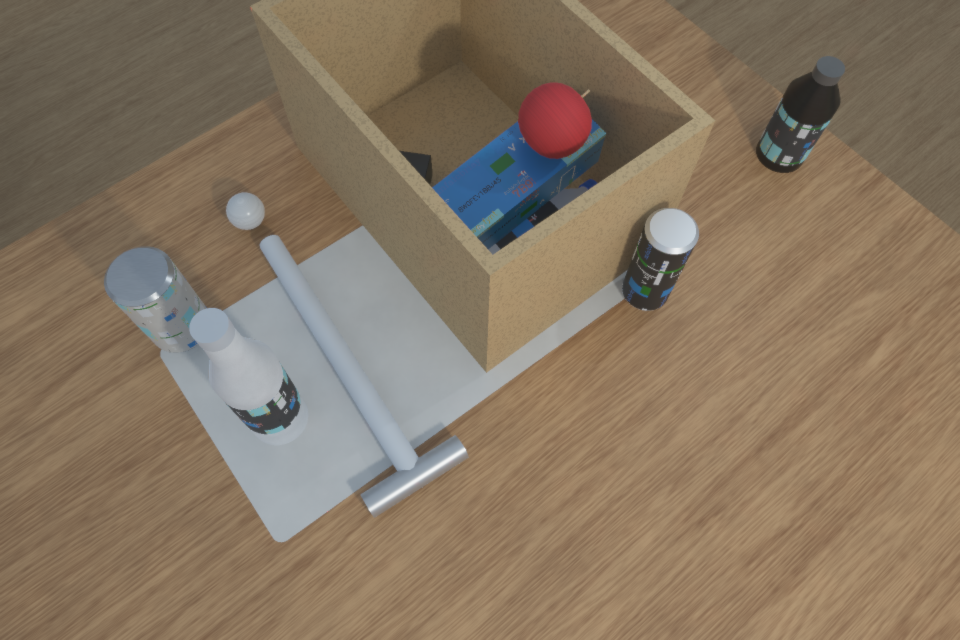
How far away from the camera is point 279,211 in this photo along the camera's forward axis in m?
0.898

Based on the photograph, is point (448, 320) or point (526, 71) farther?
point (526, 71)

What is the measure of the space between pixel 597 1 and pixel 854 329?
1.841 ft

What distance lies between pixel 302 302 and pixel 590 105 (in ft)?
1.236

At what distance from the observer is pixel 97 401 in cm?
79.5

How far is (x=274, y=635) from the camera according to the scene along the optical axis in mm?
700

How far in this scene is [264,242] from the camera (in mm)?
851

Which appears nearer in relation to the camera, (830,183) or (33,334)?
(33,334)

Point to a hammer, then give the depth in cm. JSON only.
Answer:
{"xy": [363, 393], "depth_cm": 77.4}

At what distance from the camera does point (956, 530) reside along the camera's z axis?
74.4 centimetres

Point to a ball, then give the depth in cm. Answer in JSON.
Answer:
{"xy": [245, 211], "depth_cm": 85.2}

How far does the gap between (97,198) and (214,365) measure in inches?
16.24

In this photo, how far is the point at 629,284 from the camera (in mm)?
818

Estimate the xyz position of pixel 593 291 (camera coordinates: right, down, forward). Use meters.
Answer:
(0.127, -0.032, 0.842)

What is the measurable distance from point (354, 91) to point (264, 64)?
3.548ft

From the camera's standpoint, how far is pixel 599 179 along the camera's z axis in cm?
88.0

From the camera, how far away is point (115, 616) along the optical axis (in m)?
0.706

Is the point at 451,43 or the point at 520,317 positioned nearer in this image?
the point at 520,317

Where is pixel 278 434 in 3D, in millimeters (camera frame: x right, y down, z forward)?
(-200, 114, 746)
